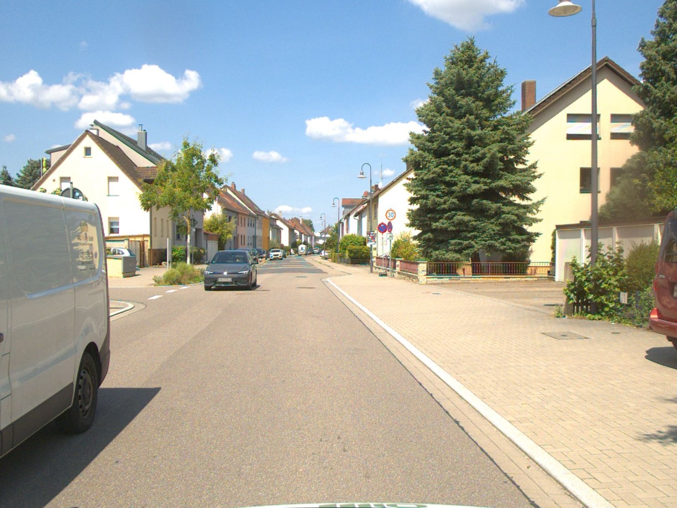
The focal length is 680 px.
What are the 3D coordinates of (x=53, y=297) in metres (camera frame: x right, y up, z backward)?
(-2.06, -0.30, -4.93)

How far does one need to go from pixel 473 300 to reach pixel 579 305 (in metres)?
5.05

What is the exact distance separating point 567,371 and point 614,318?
18.7 feet

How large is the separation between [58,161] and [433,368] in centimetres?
4999

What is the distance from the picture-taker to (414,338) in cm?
1199

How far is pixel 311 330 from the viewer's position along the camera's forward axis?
44.1ft

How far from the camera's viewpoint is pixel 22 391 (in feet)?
14.3

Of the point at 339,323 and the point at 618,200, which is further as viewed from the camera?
the point at 618,200

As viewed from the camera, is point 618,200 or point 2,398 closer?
point 2,398

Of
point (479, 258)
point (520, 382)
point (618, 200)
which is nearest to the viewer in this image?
point (520, 382)

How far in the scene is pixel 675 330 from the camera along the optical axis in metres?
8.32

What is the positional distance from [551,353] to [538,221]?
2200 cm

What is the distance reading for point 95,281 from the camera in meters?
6.03

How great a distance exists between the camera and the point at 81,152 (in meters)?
52.9

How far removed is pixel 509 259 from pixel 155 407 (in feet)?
97.4

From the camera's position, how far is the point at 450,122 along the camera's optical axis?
103 ft

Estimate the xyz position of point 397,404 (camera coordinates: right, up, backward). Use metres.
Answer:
(0.60, -1.46, -6.95)

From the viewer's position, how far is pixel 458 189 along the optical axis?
30.5m

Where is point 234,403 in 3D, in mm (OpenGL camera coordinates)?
(-1054, -1440, -6929)

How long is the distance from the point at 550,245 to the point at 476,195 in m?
7.34

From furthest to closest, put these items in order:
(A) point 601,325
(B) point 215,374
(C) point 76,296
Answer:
(A) point 601,325 > (B) point 215,374 > (C) point 76,296

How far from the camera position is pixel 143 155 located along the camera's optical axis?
6145cm

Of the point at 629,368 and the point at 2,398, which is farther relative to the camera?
the point at 629,368
